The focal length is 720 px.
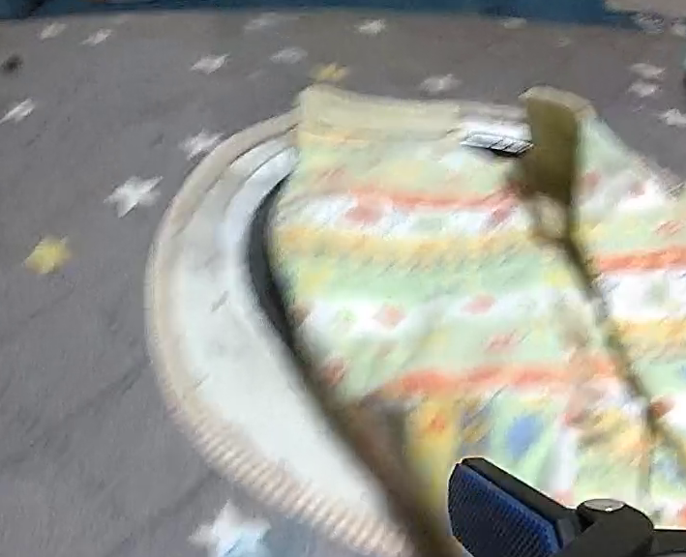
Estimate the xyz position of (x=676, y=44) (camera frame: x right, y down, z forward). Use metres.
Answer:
(0.329, -0.220, 0.617)

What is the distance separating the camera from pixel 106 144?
38.6 centimetres

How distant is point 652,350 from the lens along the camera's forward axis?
286mm

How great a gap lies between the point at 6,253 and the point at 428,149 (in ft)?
0.70

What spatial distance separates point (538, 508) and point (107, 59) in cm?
46.6

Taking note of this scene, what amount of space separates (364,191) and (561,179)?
10.7 centimetres

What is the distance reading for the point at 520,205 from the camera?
1.157 feet

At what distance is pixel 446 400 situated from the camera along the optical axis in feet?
0.71

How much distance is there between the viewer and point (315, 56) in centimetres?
50.3

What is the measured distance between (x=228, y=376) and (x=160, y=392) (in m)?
0.03

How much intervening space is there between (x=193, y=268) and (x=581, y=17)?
1735 millimetres

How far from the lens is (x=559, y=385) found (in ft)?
0.70

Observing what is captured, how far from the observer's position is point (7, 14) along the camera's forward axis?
125.1cm

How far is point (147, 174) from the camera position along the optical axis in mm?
364

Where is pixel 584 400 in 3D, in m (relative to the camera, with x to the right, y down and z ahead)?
(0.093, 0.046, 0.262)

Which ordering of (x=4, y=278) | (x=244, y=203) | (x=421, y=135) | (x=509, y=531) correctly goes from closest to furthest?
1. (x=509, y=531)
2. (x=4, y=278)
3. (x=244, y=203)
4. (x=421, y=135)

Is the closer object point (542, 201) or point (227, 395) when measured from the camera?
point (227, 395)

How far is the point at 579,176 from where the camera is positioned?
34.5 centimetres

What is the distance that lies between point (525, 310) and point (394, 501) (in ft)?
0.27

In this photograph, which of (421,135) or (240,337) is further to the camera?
(421,135)

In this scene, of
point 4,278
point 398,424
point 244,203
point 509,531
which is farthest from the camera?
point 244,203

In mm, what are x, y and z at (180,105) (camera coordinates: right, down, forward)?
(-98, -107, 429)

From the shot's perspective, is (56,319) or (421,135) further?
(421,135)
